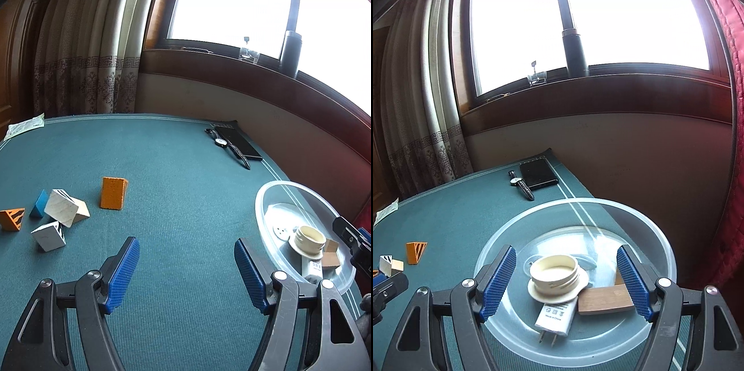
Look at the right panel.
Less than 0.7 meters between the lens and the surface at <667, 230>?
yes
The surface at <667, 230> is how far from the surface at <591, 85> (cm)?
53.5 centimeters
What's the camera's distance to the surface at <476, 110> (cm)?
63.7 centimeters
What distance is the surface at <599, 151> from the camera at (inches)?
20.5 inches
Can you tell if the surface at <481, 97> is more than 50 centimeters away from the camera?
yes
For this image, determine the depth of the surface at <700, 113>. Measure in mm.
329 millimeters
